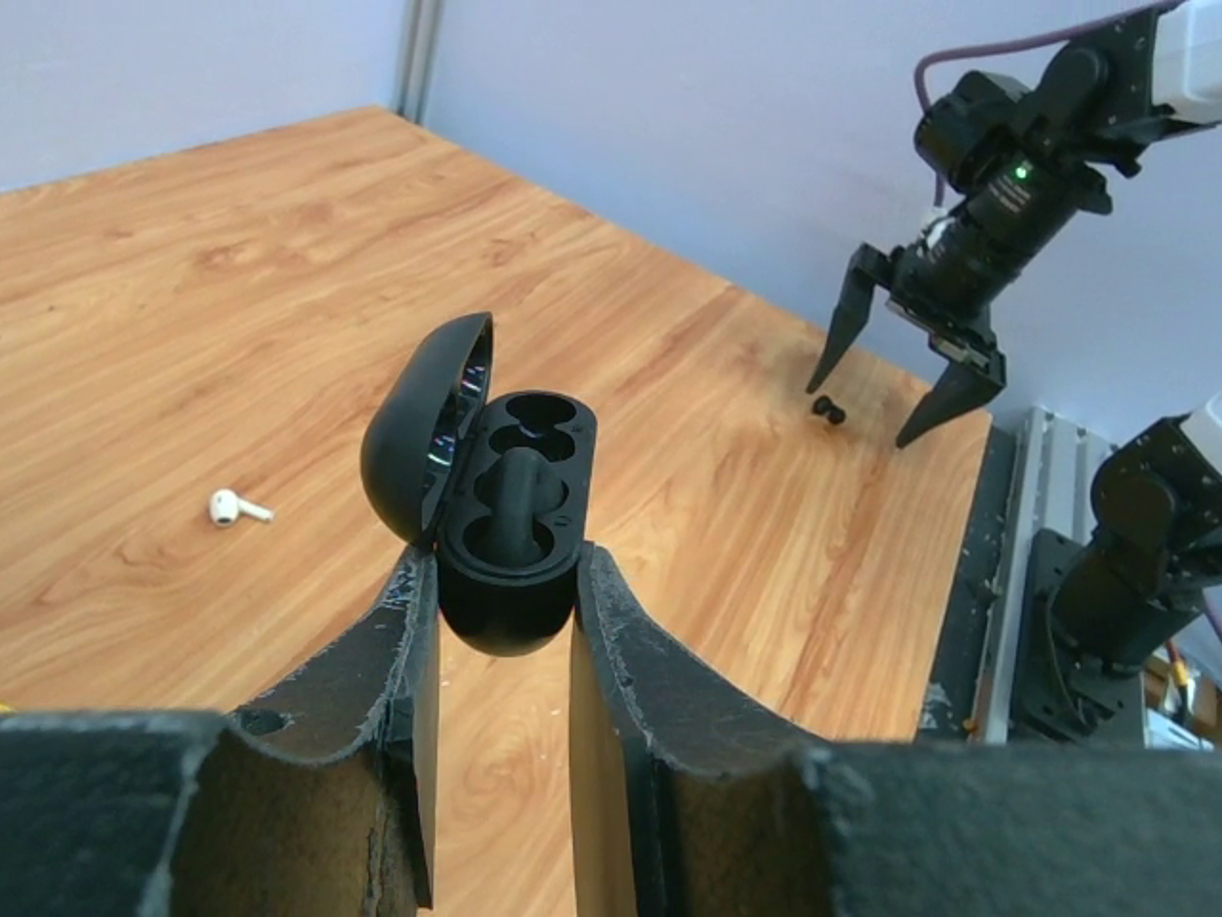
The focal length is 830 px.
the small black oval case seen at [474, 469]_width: 41 mm
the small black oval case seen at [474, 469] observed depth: 140 mm
